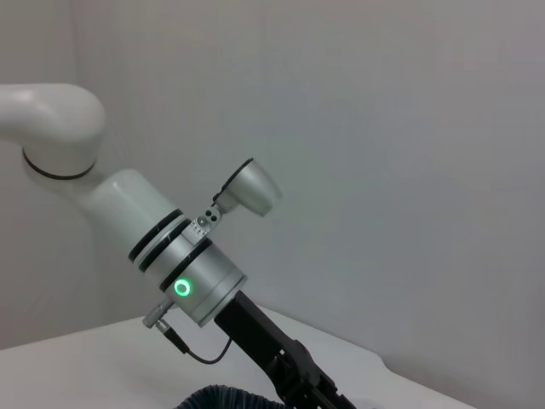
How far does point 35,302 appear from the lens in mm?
1400

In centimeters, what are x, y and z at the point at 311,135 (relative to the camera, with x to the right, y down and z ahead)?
(4.5, -9.6, 69.7)

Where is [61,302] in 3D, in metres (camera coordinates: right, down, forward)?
(-0.602, 0.271, 1.447)

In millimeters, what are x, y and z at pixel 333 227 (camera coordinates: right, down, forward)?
(74, 30, 688)

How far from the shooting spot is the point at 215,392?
471mm

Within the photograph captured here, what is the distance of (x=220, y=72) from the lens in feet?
2.778

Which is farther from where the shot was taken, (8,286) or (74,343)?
(8,286)

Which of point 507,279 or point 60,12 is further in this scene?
point 60,12

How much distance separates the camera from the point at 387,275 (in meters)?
0.626

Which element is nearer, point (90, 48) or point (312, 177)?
point (312, 177)

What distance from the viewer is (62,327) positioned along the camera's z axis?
4.778ft

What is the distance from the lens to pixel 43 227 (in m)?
1.380

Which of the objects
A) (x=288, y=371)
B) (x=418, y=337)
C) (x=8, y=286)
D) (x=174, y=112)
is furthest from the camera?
(x=8, y=286)

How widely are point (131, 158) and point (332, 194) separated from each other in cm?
66.2

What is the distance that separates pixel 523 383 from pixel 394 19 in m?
0.396

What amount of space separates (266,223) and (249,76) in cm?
22.7

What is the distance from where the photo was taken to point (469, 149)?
0.518 meters

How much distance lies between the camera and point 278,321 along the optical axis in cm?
78.5

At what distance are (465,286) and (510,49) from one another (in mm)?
237

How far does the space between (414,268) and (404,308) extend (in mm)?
53

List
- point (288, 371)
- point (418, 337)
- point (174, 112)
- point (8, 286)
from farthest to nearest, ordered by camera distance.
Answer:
1. point (8, 286)
2. point (174, 112)
3. point (418, 337)
4. point (288, 371)

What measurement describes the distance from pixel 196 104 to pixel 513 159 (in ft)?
1.913

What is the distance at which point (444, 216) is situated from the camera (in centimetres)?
55.2
